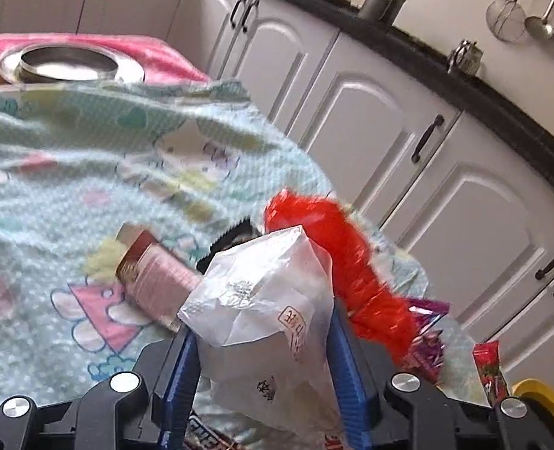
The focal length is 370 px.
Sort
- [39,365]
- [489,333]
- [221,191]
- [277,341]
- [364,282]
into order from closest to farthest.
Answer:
[277,341]
[39,365]
[364,282]
[221,191]
[489,333]

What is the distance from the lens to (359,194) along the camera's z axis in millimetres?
934

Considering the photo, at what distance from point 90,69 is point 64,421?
1.460 ft

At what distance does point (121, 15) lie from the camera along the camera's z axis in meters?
1.199

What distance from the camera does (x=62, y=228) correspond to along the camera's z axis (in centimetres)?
22.1

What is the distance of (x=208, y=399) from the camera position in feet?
0.603

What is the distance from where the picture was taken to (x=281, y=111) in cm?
107.2

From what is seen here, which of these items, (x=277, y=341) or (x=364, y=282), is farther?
(x=364, y=282)

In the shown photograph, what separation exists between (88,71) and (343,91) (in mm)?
679

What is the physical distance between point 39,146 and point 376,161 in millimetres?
770

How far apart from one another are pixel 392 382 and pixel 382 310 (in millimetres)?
135

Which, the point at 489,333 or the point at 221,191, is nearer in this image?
the point at 221,191

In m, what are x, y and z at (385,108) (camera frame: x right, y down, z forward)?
(0.264, -0.279, 0.836)

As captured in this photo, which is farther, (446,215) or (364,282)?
(446,215)

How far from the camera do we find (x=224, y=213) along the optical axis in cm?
30.5

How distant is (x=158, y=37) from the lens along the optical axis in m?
1.378

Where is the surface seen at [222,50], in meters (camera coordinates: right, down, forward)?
(-0.188, -0.622, 1.207)

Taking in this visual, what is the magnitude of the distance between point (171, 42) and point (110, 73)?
120.5cm

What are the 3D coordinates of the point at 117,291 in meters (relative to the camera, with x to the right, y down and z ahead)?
(-0.098, 0.041, 0.210)

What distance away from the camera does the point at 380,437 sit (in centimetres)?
6.4

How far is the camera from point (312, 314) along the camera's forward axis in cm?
10.2

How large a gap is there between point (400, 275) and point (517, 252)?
1.628 ft

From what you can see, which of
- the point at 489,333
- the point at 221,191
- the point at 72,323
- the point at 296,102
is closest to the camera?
the point at 72,323
